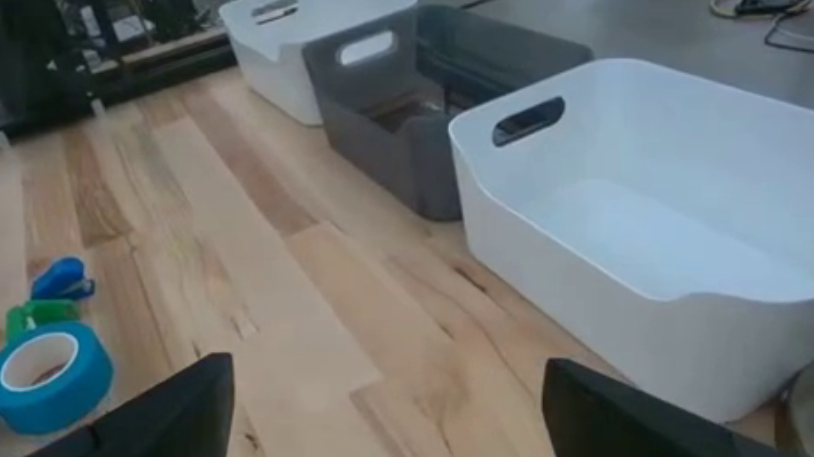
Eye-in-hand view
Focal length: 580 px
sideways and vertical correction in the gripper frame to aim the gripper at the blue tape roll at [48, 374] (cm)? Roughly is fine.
It's 17 centimeters to the left and 11 centimeters down.
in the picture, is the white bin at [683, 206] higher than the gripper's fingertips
Yes.
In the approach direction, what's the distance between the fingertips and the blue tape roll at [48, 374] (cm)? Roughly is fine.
19 centimeters from the fingertips.
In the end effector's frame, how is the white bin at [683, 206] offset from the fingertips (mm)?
The hand-frame displacement from the fingertips to the white bin at [683, 206] is 202 millimeters to the right, 25 millimeters down and 250 millimeters forward.
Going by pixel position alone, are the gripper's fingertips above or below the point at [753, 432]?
In the photo, the gripper's fingertips are above the point at [753, 432].
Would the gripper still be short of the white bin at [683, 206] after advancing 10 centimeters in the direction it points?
Yes.
